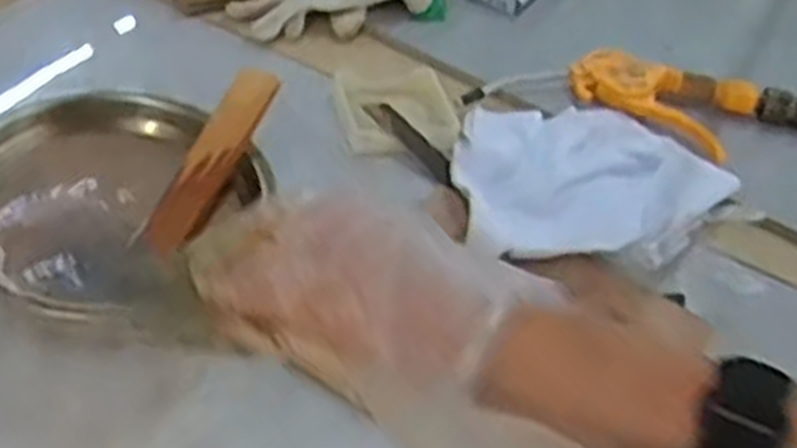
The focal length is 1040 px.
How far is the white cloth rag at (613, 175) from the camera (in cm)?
66.3
